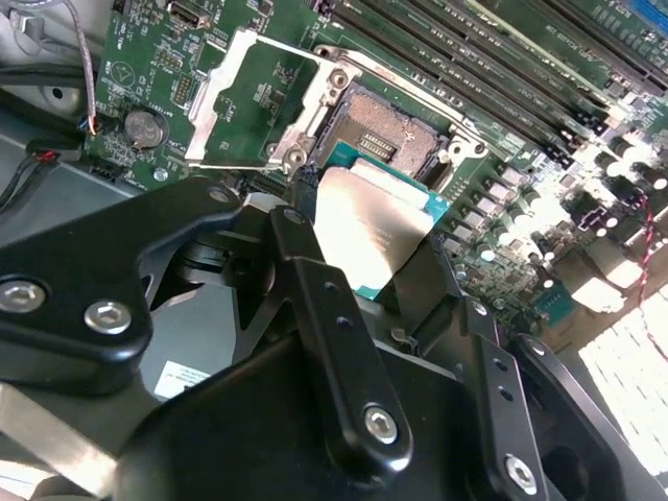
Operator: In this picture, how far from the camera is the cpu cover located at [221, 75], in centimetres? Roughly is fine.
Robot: Depth: 15 centimetres.
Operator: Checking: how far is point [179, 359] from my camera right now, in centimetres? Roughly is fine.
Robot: Its depth is about 18 centimetres.
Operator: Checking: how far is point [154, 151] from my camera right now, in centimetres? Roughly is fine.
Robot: 23 centimetres or so.
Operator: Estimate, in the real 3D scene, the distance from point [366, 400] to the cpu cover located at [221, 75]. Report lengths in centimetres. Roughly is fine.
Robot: Roughly 13 centimetres.
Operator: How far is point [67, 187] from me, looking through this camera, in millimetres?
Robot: Point [67, 187] sits about 219 millimetres away.
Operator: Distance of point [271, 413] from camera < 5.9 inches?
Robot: Yep.
